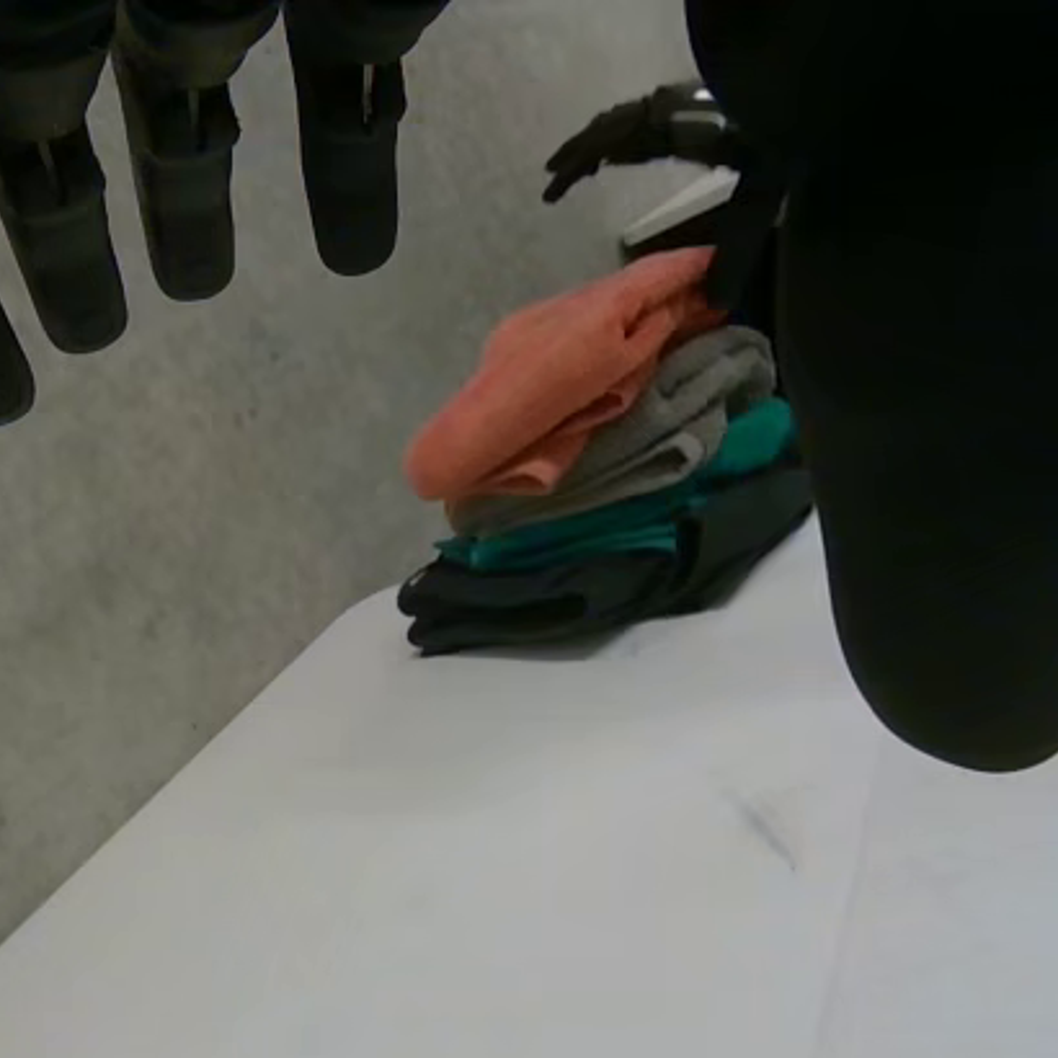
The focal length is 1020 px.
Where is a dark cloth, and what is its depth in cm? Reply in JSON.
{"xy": [465, 607], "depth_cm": 69.0}
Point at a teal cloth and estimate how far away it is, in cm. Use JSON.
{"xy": [757, 439], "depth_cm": 62.4}
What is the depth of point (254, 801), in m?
0.673
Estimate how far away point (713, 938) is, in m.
0.361
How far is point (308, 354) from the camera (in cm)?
103.2
